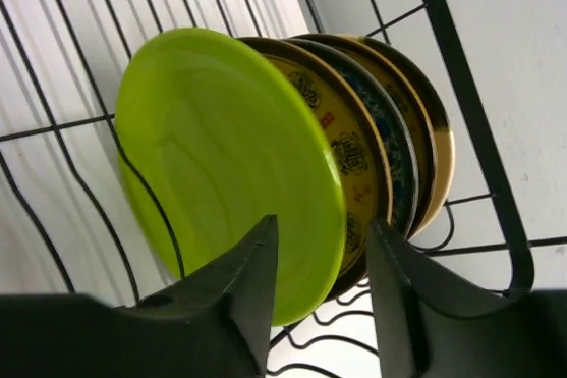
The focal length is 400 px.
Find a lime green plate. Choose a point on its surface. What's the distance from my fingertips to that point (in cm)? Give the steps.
Where the fingertips would meet: pixel (322, 226), depth: about 14.9 cm
Lime green plate: pixel (228, 147), depth: about 18.7 cm
Forward = object depth - fingertip depth = 18.7 - 14.9 = 3.8 cm
Right of the fingertips: about -4.5 cm
Down from the fingertips: about -3.1 cm
Distance = sqrt(forward^2 + right^2 + down^2) = sqrt(3.8^2 + (-4.5)^2 + (-3.1)^2) = 6.7 cm
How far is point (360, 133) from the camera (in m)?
0.180
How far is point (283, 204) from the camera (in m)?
0.178
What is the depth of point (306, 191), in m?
0.167
